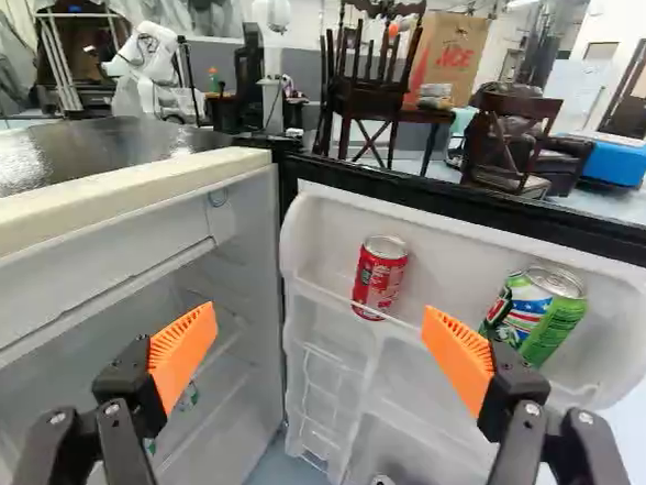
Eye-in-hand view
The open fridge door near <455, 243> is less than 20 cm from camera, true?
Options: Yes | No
No
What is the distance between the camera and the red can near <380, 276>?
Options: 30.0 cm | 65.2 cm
30.0 cm
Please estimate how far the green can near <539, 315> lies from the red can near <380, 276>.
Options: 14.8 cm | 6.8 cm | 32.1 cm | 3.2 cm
14.8 cm
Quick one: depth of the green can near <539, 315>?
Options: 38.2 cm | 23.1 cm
23.1 cm
